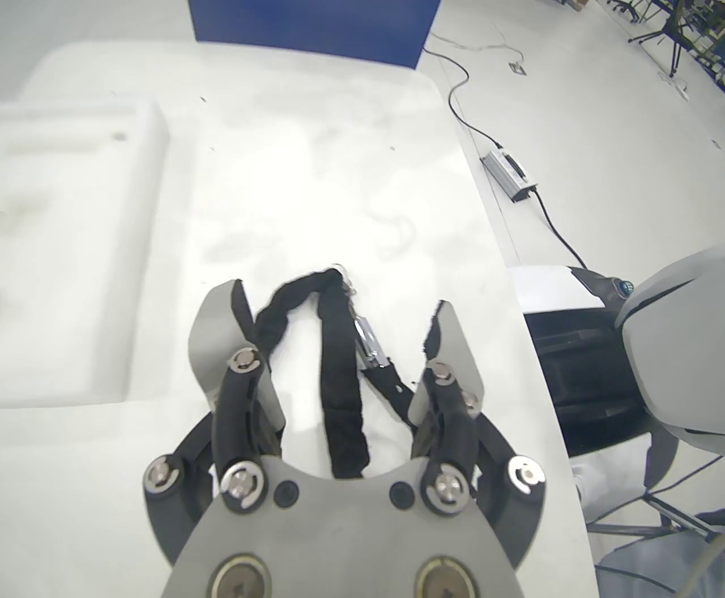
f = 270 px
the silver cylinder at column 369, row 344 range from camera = 23.9 cm
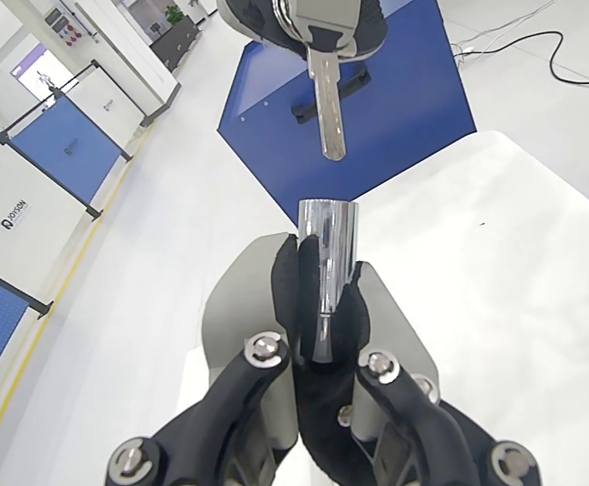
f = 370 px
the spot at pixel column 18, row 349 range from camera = 291.5 cm
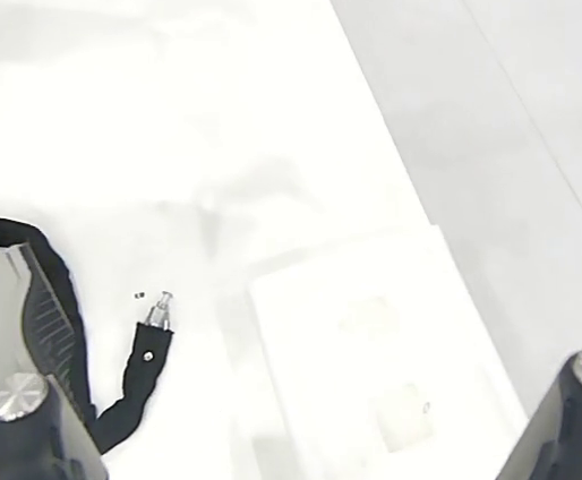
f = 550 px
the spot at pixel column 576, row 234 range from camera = 126.6 cm
